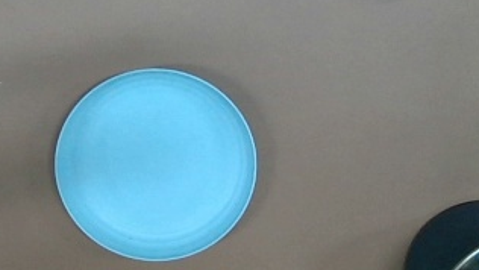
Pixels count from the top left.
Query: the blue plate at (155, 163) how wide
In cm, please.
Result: about 20.2 cm
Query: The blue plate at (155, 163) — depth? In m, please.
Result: about 0.600 m
